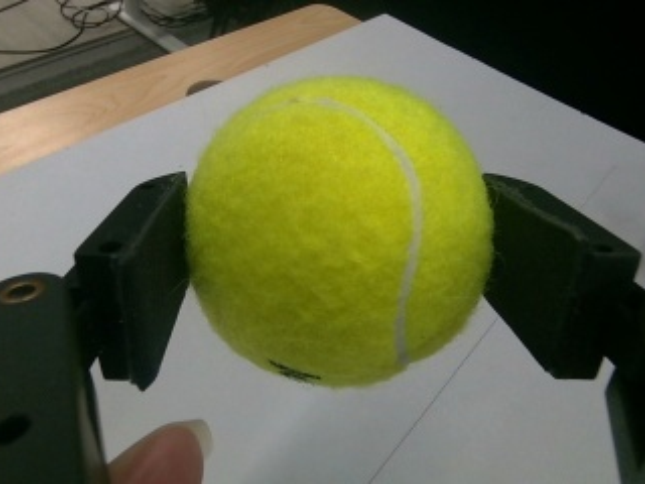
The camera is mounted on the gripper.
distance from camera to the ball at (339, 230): 80mm.
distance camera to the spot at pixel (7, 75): 1473mm.
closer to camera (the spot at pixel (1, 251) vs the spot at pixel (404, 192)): The spot at pixel (404, 192).
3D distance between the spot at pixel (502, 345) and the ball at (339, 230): 216mm.
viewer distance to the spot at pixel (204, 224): 92mm.
